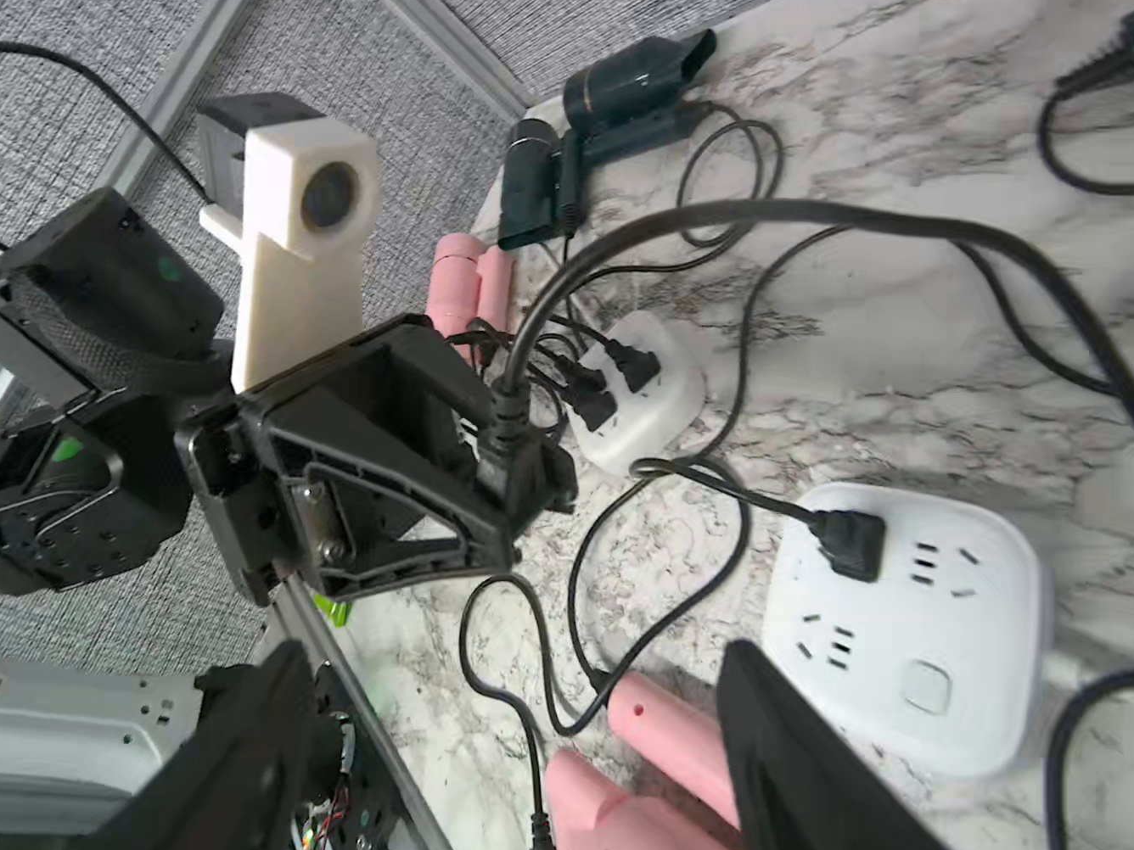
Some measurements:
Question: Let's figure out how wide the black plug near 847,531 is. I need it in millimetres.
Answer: 26 millimetres

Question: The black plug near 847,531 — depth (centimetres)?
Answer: 24.6 centimetres

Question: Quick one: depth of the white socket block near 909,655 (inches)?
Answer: 9.1 inches

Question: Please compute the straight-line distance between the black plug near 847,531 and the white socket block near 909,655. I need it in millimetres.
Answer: 48 millimetres

